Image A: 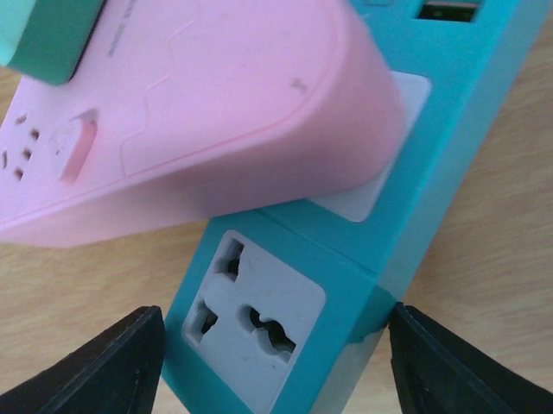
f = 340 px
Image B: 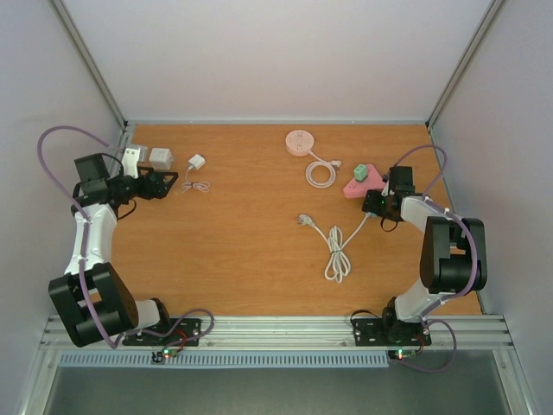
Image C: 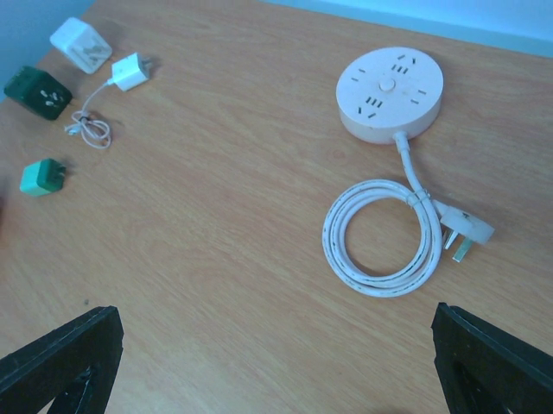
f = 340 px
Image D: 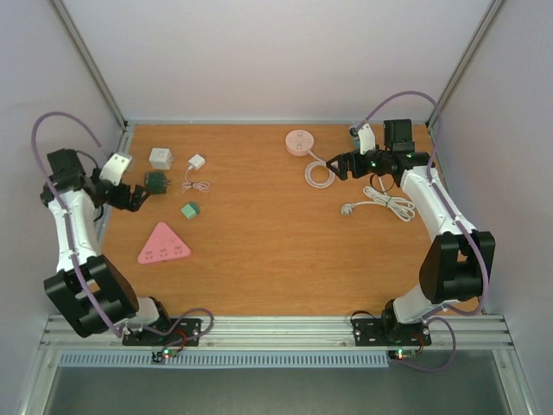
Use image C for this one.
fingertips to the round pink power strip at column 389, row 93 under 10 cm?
no
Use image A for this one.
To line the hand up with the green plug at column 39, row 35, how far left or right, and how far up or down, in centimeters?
Roughly 5 cm left and 7 cm up.
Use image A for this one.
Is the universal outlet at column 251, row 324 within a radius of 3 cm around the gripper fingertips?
yes
